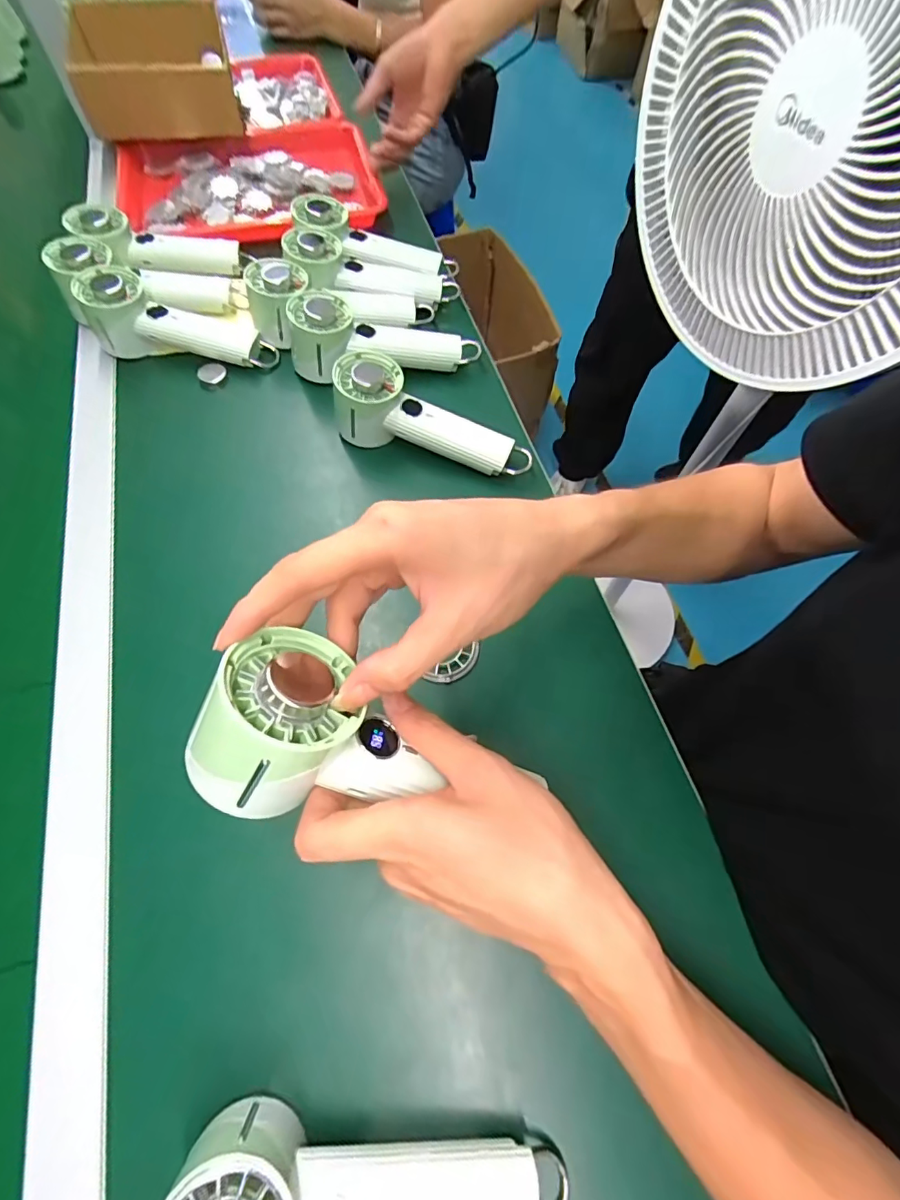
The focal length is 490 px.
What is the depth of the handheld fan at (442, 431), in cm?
46.0
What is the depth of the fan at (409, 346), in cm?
51.2
